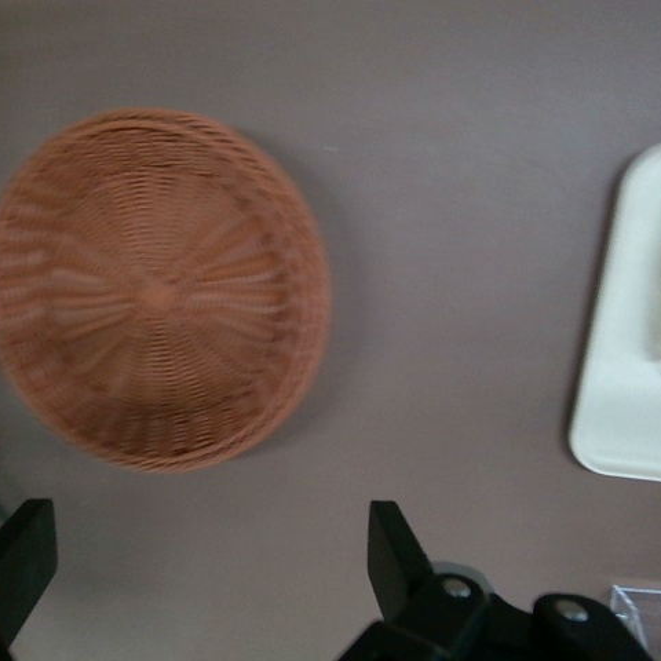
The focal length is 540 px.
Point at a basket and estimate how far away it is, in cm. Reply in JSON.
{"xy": [159, 295], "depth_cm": 47.0}
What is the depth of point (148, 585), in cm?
54.9
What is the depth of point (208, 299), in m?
0.465
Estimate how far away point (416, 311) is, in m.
0.454
